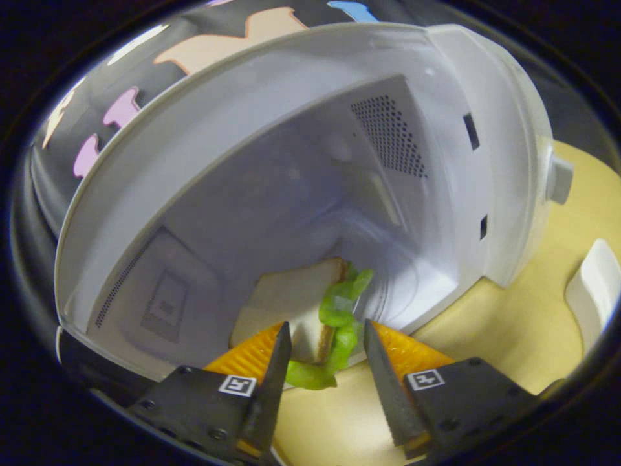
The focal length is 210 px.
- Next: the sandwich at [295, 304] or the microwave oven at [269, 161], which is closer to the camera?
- The sandwich
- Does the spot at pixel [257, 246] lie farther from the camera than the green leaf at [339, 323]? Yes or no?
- Yes
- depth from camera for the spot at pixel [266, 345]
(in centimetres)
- 10.3 centimeters
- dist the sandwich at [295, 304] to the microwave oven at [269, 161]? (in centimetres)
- 28.7 centimeters
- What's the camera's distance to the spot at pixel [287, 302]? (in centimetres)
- 17.5 centimeters
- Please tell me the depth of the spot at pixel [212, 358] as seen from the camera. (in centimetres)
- 18.7 centimeters
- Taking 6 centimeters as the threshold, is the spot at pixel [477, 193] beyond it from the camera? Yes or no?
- Yes
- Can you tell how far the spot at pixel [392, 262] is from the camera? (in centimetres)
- 20.5 centimeters
